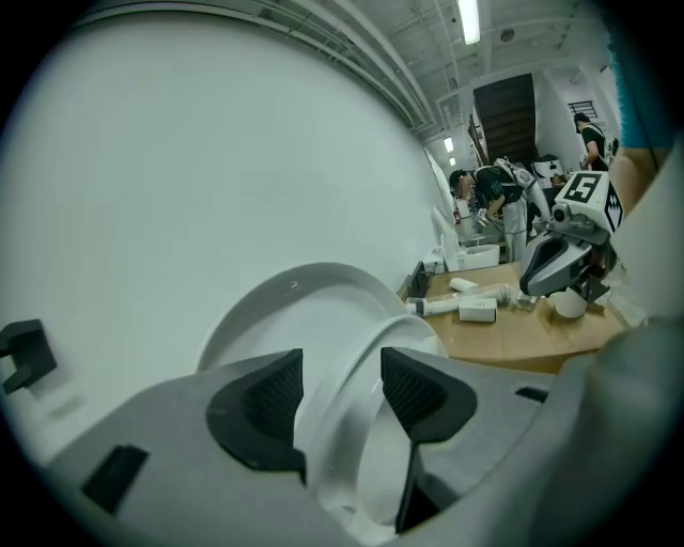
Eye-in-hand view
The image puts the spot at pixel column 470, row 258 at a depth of 59.4 inches.
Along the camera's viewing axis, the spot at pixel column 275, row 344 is 5.8 inches out.
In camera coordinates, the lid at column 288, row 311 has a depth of 6.6 inches.
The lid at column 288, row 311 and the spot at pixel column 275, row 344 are 1.5 inches apart.
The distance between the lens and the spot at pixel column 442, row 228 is 65.0 inches.
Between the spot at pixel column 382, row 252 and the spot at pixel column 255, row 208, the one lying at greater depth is the spot at pixel column 382, row 252.
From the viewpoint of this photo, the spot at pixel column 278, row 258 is 15.5 inches away.
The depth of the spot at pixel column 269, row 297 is 5.8 inches.
